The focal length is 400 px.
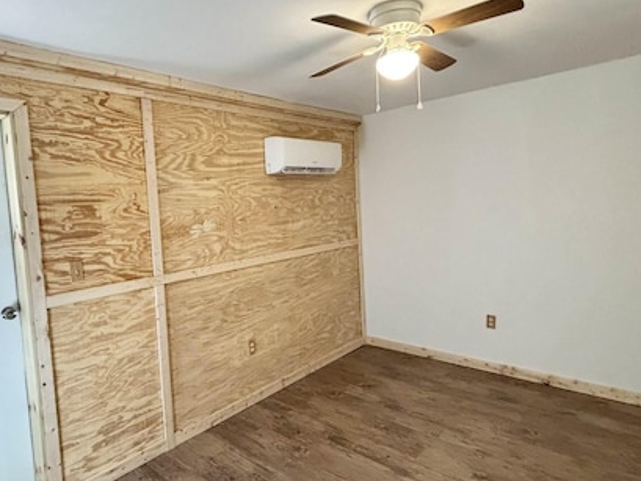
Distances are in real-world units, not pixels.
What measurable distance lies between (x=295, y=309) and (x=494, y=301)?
1696 millimetres

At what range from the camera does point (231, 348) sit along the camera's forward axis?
293cm

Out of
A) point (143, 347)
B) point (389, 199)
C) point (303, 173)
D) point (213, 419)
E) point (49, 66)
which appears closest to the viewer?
point (49, 66)

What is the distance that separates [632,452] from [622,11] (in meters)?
2.38

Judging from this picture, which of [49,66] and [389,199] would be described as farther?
[389,199]

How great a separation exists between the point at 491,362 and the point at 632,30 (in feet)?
8.41

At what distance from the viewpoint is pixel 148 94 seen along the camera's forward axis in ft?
7.61

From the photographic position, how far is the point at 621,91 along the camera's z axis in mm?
2961

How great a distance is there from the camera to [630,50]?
9.04 ft

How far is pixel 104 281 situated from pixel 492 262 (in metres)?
3.04

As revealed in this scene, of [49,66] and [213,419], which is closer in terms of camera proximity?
[49,66]

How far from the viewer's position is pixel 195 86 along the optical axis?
2.53 metres

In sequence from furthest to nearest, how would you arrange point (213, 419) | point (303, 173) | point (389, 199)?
point (389, 199) → point (303, 173) → point (213, 419)

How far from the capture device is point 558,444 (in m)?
2.63

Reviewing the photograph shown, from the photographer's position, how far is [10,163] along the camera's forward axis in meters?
1.80

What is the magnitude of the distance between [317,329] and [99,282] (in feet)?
6.94

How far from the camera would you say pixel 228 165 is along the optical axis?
9.42ft

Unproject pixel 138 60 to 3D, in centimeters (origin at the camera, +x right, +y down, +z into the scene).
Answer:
(-102, -100, 207)

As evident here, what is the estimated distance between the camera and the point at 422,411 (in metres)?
3.00

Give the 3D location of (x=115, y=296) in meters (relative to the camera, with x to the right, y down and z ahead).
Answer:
(-1.20, 0.33, 2.19)

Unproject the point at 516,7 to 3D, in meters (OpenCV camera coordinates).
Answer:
(0.65, -0.80, 1.44)

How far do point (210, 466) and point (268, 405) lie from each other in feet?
2.58

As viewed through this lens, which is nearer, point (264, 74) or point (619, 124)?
point (264, 74)
